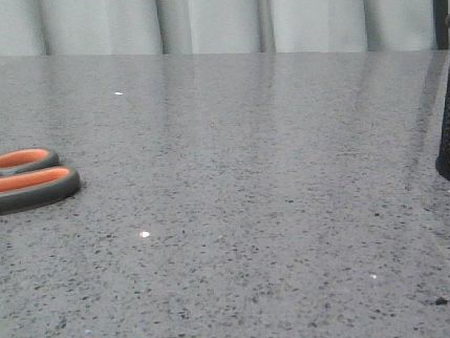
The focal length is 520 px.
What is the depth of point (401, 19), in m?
0.730
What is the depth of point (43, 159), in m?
0.350
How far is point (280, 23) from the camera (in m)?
0.702
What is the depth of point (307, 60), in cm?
71.2
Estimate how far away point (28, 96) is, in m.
0.723
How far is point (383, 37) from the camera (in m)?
0.744
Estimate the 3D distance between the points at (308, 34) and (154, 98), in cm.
23.2
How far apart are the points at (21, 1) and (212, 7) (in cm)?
25.0
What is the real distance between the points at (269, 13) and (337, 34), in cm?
11.0
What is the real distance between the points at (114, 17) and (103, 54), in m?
0.073
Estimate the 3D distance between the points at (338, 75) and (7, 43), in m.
0.450
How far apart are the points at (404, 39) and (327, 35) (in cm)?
12.3
